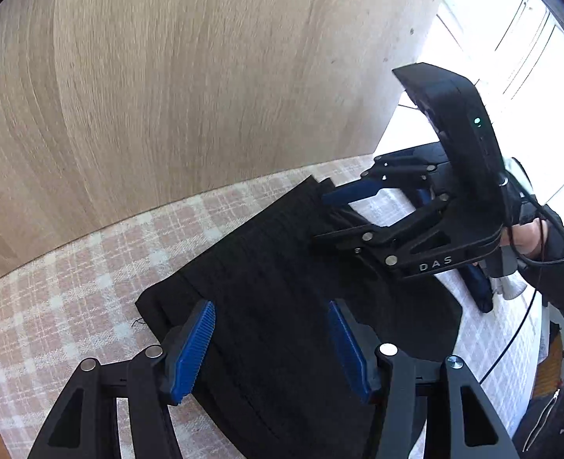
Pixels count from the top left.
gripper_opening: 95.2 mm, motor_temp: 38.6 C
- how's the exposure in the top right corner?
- Very bright, nearly washed out
- Depth reading at the point at (x=189, y=411)?
- 11.9 cm.
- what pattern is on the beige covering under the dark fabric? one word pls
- Checked
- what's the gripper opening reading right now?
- The gripper opening reads 95.2 mm.
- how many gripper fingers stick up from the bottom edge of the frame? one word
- Two
- How far away does the pale oak-grain panel seen at (x=182, y=92) sit from the point where this was shot?
- 13.3 cm.
